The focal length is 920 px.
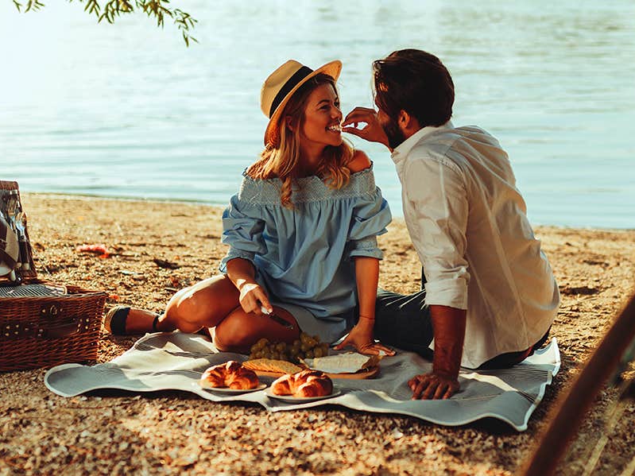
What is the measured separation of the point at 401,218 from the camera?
9.49 meters

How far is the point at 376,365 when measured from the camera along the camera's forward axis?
146 inches

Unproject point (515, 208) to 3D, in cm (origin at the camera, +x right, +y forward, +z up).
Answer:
(75, 348, 11)

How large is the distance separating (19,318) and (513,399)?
194 cm

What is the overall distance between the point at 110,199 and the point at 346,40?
23.9m

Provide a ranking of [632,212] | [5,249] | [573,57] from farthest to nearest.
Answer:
[573,57] → [632,212] → [5,249]

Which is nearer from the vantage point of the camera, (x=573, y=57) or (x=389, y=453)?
(x=389, y=453)

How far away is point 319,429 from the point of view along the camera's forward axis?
3.10m

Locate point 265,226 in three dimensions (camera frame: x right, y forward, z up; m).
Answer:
(-0.24, 4.20, 0.05)

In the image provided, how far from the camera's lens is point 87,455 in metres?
2.89

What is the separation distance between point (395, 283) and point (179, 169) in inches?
295

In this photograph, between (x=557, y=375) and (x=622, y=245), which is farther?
(x=622, y=245)

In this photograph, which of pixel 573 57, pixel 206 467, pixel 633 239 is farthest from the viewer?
pixel 573 57

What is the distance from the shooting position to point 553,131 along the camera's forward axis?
1591cm

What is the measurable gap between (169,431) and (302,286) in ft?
3.94

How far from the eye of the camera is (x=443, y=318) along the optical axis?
3170mm

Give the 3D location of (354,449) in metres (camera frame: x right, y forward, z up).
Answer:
(0.12, 2.93, -0.68)

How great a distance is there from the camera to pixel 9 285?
406cm

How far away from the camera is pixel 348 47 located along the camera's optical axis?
30676 millimetres

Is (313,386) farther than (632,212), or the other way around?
(632,212)

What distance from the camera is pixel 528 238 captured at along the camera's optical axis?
350 centimetres

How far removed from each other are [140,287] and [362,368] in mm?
2097

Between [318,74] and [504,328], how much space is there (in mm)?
1333
